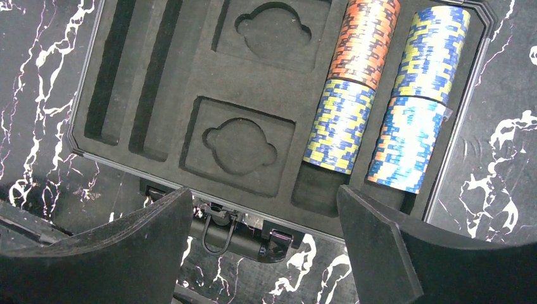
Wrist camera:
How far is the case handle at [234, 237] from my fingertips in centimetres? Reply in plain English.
13.5 centimetres from the fingertips.
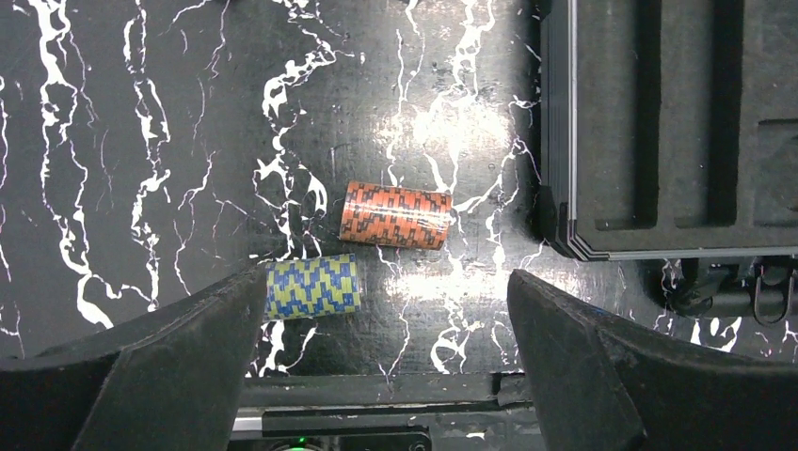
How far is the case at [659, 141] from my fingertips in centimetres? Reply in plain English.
20.6 centimetres from the fingertips.
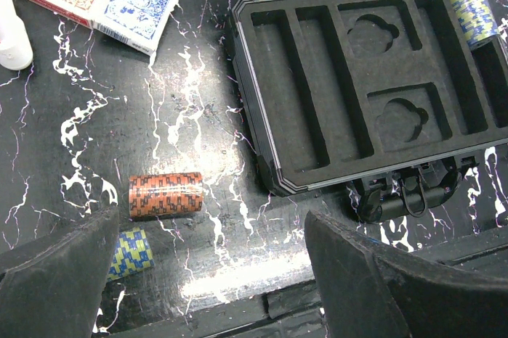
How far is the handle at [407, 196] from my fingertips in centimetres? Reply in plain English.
29.8 centimetres from the fingertips.
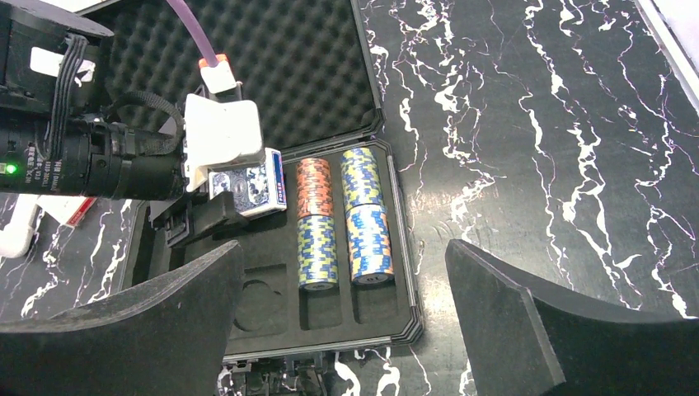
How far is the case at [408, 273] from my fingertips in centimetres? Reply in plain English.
18.6 centimetres from the fingertips.
